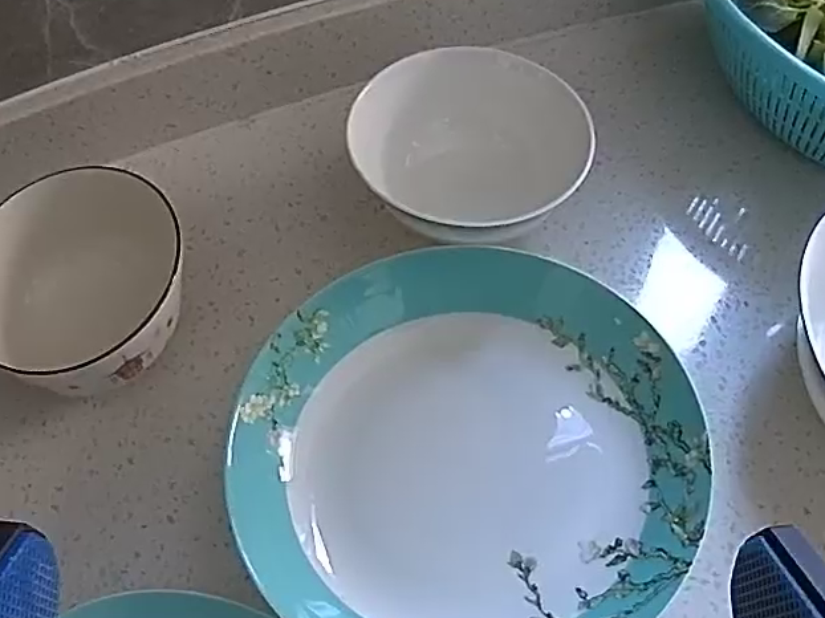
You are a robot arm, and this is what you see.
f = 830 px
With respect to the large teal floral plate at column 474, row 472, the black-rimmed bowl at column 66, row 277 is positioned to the left in the frame.
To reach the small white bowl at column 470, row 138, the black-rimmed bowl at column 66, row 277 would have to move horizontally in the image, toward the right.
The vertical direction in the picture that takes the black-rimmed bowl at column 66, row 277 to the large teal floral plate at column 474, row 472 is down.
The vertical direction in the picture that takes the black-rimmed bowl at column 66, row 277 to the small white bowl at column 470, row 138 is up.
